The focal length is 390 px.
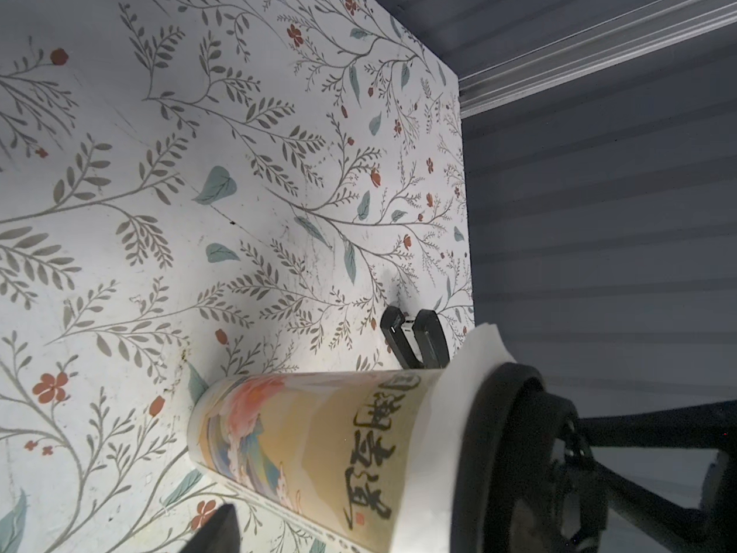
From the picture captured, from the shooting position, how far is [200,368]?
0.227 m

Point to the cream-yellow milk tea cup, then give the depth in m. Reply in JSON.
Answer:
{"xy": [298, 451], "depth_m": 0.154}

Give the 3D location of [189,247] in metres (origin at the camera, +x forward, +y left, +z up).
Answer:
(0.230, 0.104, 0.015)

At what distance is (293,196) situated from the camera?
11.69 inches

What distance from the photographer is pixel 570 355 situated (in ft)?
1.721

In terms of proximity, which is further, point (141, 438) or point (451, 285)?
point (451, 285)

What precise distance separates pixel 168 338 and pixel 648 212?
1.726 ft

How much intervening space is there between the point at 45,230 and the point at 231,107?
5.10 inches

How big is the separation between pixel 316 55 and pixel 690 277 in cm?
46.1

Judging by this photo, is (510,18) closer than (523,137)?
Yes

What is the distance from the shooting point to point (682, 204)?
0.455 metres

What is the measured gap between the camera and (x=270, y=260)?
0.274 m

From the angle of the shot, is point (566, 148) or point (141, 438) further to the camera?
point (566, 148)

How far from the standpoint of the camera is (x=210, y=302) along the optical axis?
0.236 metres

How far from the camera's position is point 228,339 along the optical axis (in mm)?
244

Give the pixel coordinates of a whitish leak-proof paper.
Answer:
(424,495)

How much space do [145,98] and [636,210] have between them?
518 mm

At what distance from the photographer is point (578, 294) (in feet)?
1.702

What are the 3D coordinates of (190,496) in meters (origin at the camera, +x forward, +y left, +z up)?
(0.215, 0.100, -0.116)
